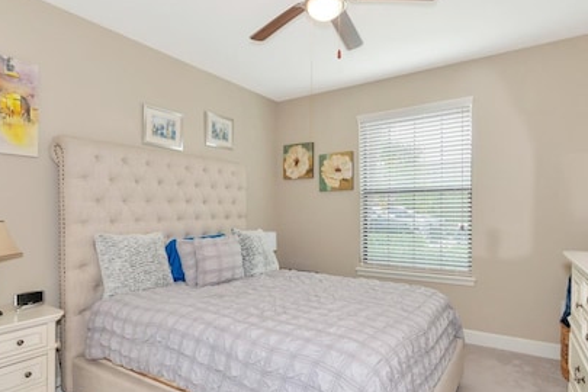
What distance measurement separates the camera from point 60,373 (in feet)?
8.65

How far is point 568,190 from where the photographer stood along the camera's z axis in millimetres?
2999

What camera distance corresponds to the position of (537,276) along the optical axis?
124 inches

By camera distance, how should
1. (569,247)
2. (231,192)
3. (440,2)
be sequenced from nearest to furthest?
(440,2) < (569,247) < (231,192)

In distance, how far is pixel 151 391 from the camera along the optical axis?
211 cm

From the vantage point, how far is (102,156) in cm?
278

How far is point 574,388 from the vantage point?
1932 millimetres

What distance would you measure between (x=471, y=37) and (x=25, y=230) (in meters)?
3.67

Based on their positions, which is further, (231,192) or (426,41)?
(231,192)

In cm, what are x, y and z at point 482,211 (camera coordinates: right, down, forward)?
(182, 14, 342)

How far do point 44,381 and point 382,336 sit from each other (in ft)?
6.56

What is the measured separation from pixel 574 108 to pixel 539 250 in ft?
4.14

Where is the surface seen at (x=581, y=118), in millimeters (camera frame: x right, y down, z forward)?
(2435, -661, 2945)

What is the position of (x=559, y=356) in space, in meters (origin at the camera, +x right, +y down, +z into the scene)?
(2.28, 1.37, 3.06)

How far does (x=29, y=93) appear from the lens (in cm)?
253

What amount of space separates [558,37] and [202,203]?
3.52m

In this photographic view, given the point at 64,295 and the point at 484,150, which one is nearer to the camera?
the point at 64,295

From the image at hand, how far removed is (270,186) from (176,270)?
6.62 feet

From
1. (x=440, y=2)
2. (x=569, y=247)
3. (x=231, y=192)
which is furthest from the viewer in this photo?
(x=231, y=192)

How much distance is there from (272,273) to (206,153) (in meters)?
1.46

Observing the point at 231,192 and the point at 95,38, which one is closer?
the point at 95,38

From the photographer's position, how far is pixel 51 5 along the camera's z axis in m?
2.64

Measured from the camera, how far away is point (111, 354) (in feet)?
7.75
